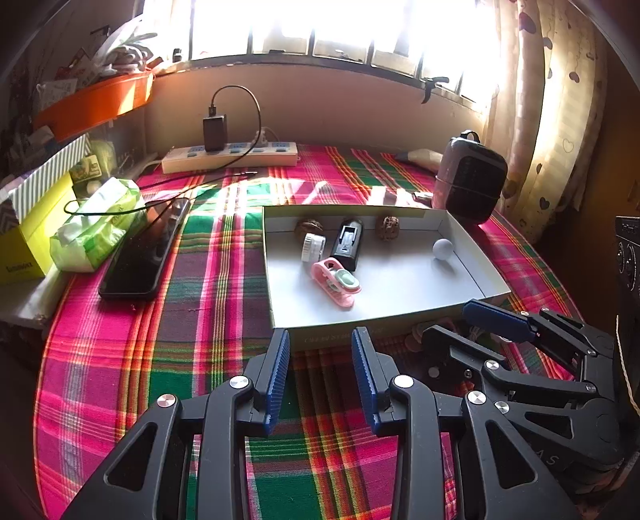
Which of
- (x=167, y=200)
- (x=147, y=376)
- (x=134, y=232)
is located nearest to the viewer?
(x=147, y=376)

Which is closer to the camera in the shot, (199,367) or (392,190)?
(199,367)

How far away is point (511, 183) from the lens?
1.373ft

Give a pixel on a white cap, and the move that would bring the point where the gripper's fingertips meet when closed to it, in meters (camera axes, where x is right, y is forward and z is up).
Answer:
(313, 247), offset (-0.006, 0.095, 0.057)

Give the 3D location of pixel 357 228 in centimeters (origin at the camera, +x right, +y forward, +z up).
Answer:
(4.0, 25.7, 4.6)

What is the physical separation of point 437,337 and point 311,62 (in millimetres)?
580

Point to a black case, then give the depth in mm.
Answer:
(347, 243), 240 mm

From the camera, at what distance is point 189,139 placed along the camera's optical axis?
462 millimetres

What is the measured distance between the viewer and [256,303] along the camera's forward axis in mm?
202

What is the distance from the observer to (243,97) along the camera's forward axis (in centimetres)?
43.3

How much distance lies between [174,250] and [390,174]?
410mm

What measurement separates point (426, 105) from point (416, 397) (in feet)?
2.245

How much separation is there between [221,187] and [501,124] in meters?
0.649

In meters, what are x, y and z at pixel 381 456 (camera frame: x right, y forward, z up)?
(0.042, 0.128, -0.124)

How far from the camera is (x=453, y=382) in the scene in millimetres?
169

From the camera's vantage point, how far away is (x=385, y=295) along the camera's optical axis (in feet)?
0.742

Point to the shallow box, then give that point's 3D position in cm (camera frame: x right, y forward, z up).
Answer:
(456, 309), at (11.5, 18.4, -3.1)

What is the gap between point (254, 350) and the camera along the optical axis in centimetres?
17.2

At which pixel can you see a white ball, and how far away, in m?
(443, 249), 0.262 m

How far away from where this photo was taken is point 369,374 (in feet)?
0.274

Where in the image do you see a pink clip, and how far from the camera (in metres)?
(334, 282), 0.204 metres
